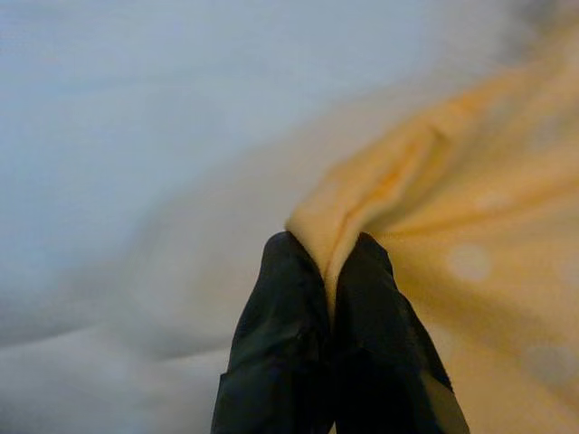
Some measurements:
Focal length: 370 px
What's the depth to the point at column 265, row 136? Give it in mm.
165
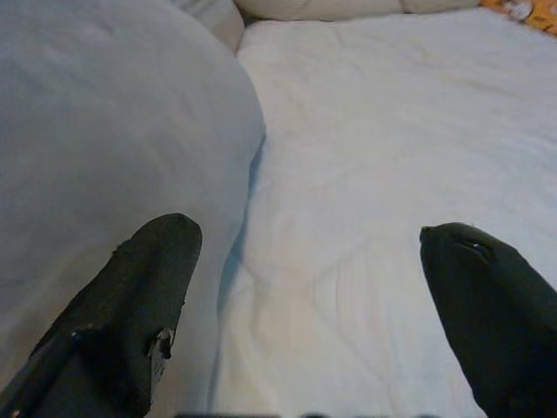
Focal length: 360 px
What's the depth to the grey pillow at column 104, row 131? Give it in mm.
165
